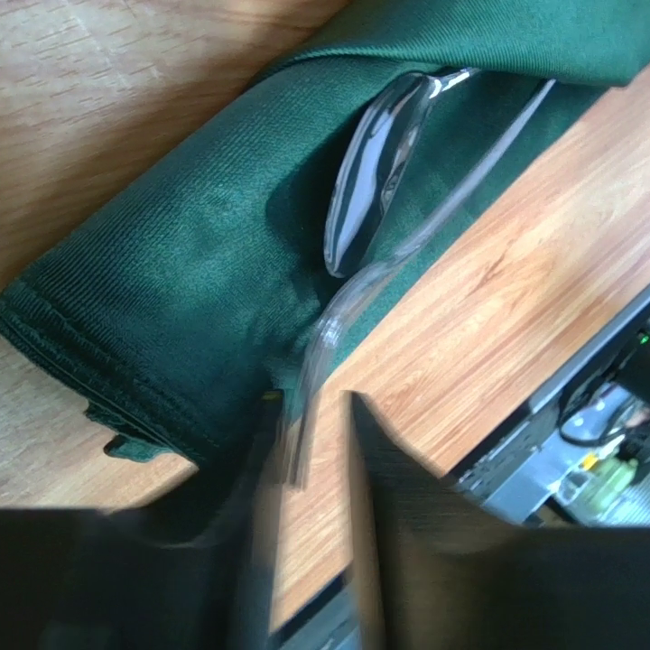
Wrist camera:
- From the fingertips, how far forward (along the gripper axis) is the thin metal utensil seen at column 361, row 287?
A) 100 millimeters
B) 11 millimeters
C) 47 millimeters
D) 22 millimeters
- D) 22 millimeters
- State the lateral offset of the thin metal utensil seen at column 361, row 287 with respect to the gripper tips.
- Right by 11 millimeters
